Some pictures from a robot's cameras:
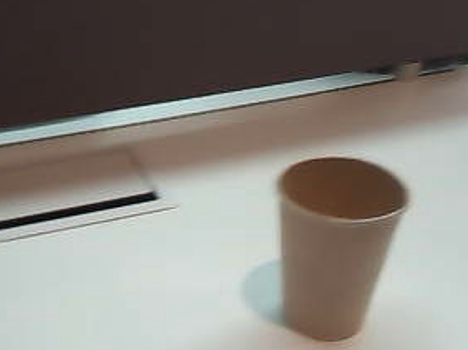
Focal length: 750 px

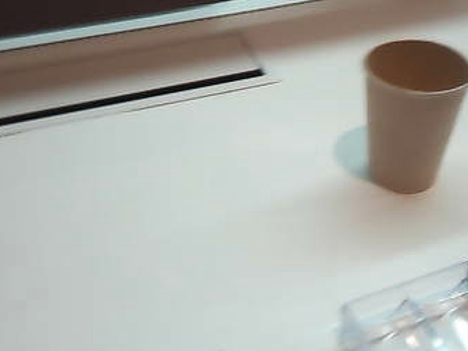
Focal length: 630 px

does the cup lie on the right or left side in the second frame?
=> right
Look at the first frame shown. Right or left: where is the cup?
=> right
